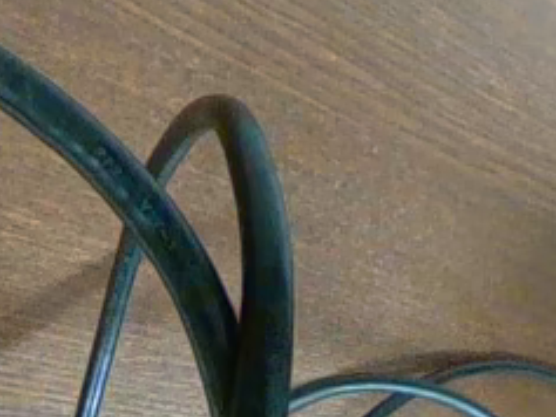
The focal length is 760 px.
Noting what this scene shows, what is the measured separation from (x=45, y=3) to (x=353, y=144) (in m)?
0.127

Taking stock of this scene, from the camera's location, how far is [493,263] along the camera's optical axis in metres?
0.344

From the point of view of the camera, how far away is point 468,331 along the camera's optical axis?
0.331 metres

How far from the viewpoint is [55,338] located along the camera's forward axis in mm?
228

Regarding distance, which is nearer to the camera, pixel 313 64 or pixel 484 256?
pixel 313 64

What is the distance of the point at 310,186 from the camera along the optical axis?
0.288 metres

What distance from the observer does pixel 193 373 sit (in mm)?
253

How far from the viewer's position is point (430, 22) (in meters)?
0.333

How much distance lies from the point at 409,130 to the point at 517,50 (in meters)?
0.086

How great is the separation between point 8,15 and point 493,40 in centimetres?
22.3

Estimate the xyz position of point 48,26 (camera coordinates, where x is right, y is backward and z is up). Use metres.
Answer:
(-0.071, -0.234, 0.056)

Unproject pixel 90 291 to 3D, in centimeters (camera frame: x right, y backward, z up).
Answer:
(-5.8, -23.5, -2.6)

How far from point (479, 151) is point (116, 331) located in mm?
190

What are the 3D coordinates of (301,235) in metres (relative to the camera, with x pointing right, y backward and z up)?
(0.009, -0.284, -0.010)

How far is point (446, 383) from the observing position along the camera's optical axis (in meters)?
0.322

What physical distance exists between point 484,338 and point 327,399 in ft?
0.297

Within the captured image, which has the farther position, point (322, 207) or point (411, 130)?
point (411, 130)

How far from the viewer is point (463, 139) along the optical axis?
339 millimetres

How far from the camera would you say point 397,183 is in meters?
0.314

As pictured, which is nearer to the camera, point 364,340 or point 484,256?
point 364,340

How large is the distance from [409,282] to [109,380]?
134mm
